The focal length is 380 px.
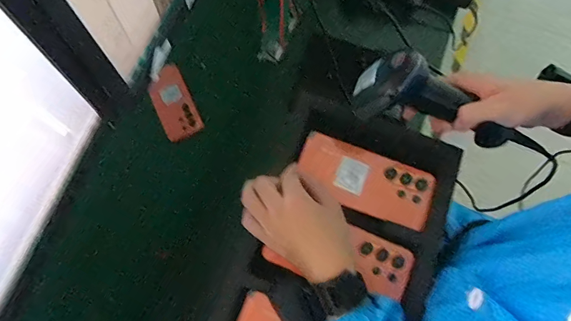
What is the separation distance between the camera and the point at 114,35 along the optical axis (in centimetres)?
30.0

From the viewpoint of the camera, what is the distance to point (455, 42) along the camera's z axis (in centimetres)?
93.4

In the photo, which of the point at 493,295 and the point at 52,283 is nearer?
the point at 493,295

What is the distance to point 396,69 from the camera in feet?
1.337

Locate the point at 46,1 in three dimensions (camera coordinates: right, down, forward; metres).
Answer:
(-0.135, -0.090, 0.217)

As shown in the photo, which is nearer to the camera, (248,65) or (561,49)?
(248,65)

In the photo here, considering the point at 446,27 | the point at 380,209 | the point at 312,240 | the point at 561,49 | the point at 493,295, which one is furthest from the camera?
the point at 561,49

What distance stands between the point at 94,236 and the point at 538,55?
1806mm

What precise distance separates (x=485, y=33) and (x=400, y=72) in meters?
1.532

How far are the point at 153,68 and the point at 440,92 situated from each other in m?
0.297

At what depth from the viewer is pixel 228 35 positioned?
85.4cm

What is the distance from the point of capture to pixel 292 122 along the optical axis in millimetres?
944

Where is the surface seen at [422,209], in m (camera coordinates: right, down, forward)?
(0.169, 0.061, 0.472)

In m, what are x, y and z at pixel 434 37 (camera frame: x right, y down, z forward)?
(0.352, -0.291, 0.904)

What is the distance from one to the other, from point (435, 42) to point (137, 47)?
0.776 m

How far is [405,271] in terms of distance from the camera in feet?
1.482

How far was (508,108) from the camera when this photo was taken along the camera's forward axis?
0.381 m

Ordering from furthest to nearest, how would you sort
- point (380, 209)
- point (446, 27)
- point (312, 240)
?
1. point (446, 27)
2. point (380, 209)
3. point (312, 240)

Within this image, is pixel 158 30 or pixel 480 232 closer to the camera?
pixel 158 30

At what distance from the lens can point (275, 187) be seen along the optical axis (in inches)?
17.19

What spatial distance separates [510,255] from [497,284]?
38 millimetres

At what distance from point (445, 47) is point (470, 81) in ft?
1.842

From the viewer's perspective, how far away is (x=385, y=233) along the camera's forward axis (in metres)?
0.470
